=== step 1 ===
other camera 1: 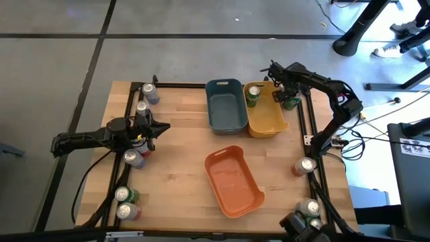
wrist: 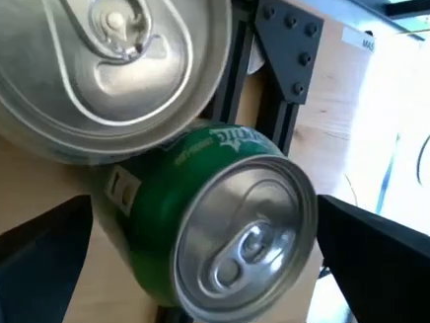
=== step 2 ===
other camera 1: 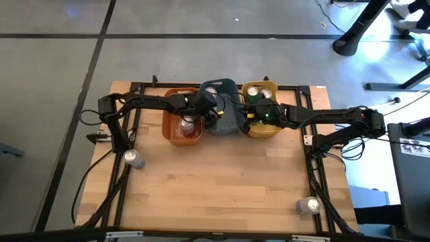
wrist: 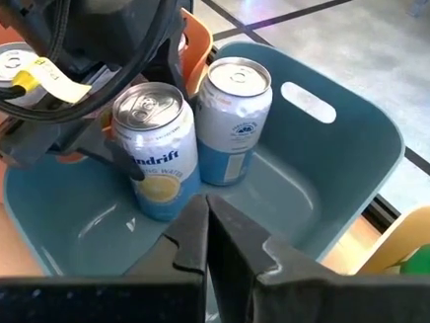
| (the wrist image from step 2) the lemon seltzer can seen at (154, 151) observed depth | 23.7 cm |
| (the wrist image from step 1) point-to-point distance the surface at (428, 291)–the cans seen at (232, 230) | 4.6 cm |
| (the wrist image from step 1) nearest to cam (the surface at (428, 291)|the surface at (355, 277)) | the surface at (428, 291) |
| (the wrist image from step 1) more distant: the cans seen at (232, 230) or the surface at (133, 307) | the surface at (133, 307) |
